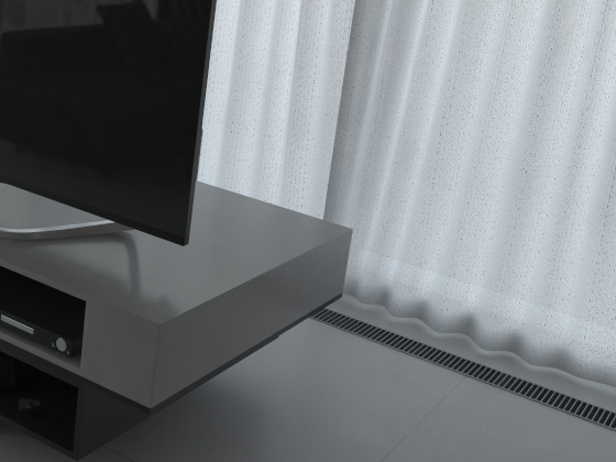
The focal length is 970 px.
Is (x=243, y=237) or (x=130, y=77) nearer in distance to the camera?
(x=130, y=77)

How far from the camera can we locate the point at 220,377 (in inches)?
111

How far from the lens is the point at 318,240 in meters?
2.54

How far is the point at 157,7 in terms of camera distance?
201cm

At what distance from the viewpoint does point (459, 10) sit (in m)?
3.09

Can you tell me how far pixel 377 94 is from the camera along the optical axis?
322cm

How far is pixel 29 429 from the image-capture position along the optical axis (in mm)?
2184

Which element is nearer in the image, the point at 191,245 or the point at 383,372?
the point at 191,245

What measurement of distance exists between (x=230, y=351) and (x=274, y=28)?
1.55 m

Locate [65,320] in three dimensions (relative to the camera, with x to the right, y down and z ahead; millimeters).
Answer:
(-541, 200, 2153)

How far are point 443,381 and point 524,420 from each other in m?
0.27

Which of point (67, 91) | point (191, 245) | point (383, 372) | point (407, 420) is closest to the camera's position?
point (67, 91)

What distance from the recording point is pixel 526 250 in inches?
124

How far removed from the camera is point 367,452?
2.58m

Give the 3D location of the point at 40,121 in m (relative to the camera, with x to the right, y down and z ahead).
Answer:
(-0.63, -0.26, 2.25)

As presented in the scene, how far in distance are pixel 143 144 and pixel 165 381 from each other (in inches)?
20.1

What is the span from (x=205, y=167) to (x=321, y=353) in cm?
100

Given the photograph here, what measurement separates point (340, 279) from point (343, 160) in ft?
2.64

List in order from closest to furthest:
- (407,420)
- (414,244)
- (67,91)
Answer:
1. (67,91)
2. (407,420)
3. (414,244)

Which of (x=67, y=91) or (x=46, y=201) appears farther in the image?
(x=46, y=201)

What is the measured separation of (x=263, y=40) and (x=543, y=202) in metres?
1.15

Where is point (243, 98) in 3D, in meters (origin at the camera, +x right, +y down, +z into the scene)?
(-0.24, -0.49, 3.54)

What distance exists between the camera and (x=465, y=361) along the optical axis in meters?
3.18
